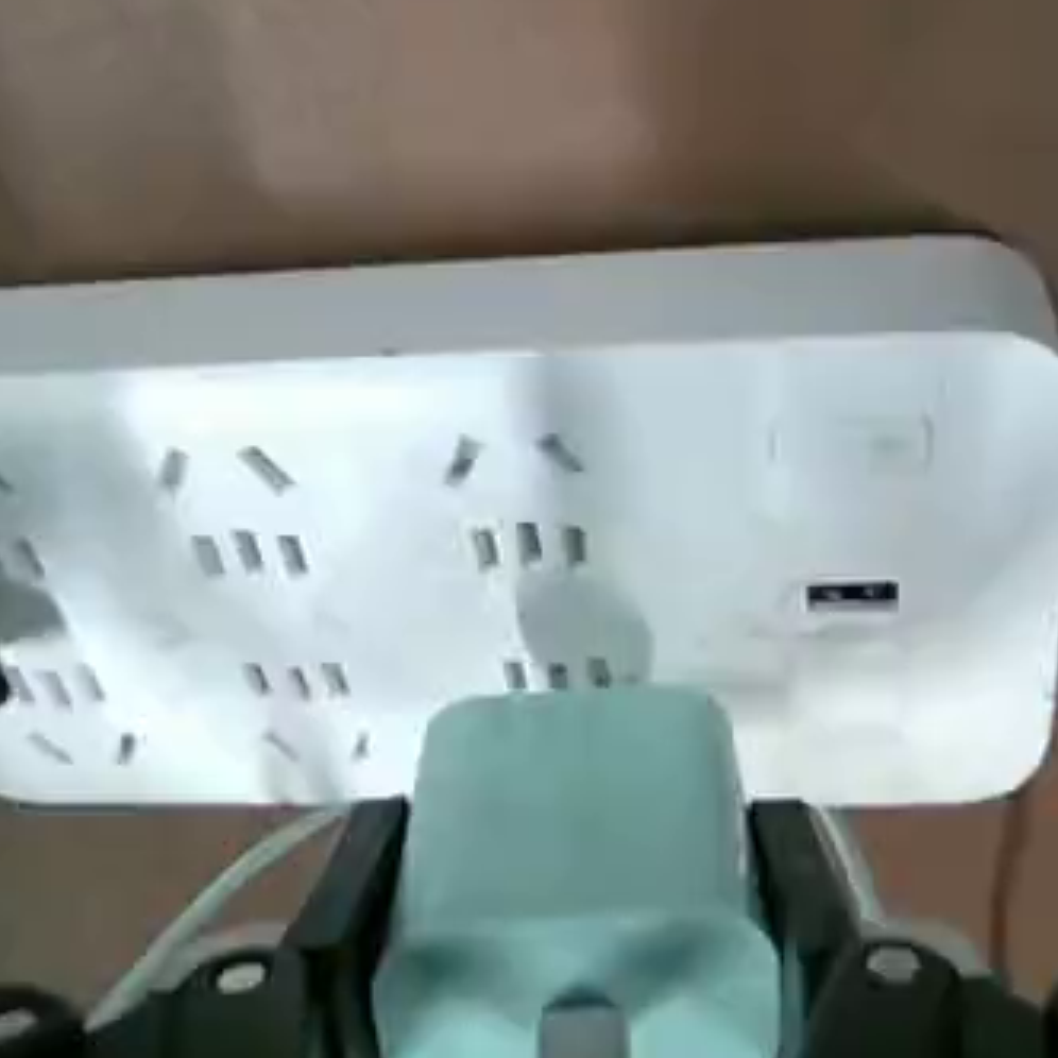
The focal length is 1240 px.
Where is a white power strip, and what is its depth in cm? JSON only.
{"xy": [753, 393], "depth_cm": 15.4}
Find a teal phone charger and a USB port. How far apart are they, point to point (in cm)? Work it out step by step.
Teal phone charger: pixel (578, 922), depth ~ 12.6 cm
USB port: pixel (852, 597), depth ~ 17.1 cm
Difference across the image ~ 4.4 cm
Depth difference = 17.1 - 12.6 = 4.5 cm
Distance = sqrt(difference across the image**2 + depth difference**2) = sqrt(4.4**2 + 4.5**2) = 6.3 cm
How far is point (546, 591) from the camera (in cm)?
17.5
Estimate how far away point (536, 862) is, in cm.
13.4
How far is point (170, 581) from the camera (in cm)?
17.9
